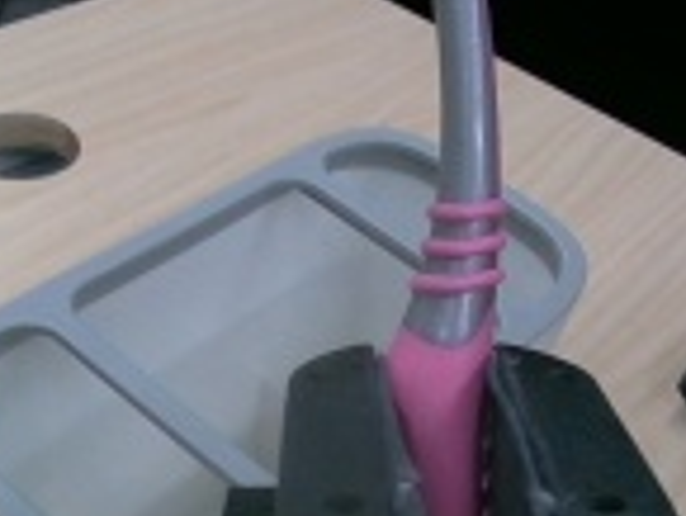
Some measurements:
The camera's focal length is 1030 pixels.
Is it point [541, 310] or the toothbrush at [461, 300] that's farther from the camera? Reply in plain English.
In terms of distance to the camera, between point [541, 310] and the toothbrush at [461, 300] the larger belongs to point [541, 310].
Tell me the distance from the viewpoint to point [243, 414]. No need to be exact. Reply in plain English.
The z-distance from the camera to point [243, 414] is 30 centimeters.
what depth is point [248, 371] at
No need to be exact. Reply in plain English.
Point [248, 371] sits 29 centimeters from the camera.
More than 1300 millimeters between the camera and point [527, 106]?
No
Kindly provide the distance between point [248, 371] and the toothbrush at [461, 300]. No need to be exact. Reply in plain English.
The straight-line distance between point [248, 371] and the toothbrush at [461, 300] is 20 centimeters.
